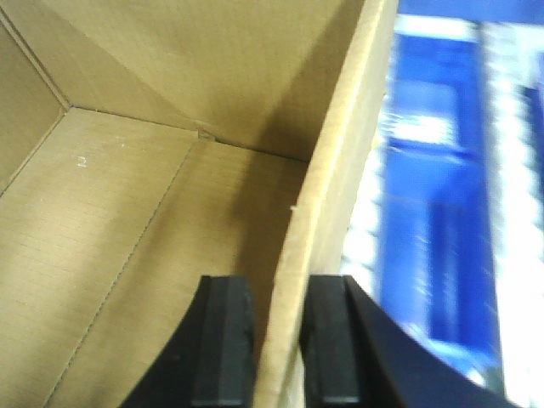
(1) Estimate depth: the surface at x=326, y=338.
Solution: 91 millimetres
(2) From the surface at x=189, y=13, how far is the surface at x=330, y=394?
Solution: 237 millimetres
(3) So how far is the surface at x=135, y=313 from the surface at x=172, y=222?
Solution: 73 millimetres
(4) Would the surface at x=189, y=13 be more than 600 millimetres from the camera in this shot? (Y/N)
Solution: N
